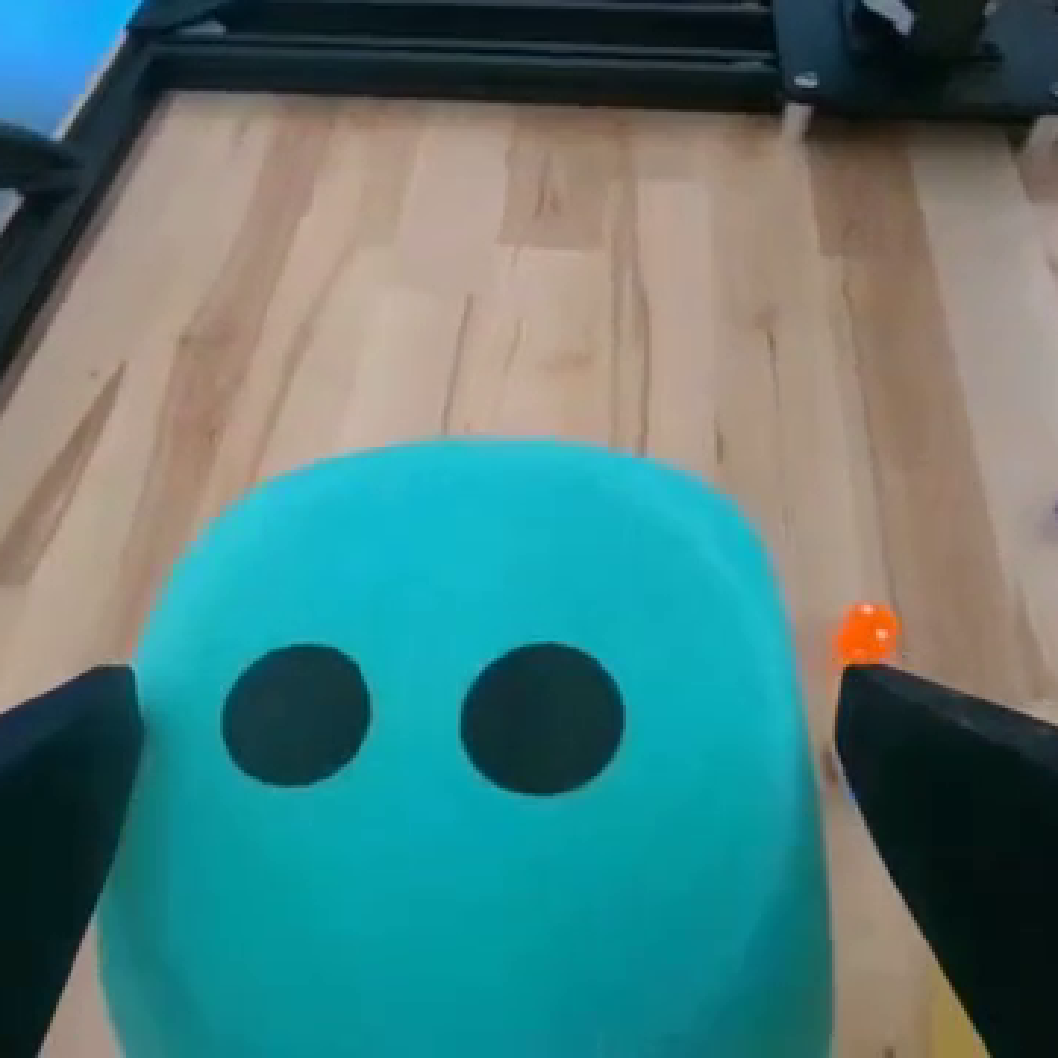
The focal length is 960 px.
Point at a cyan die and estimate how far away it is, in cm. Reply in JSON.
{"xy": [480, 733], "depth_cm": 10.5}
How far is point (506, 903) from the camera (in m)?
0.10
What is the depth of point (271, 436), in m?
0.35
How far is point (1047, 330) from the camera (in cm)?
35.8
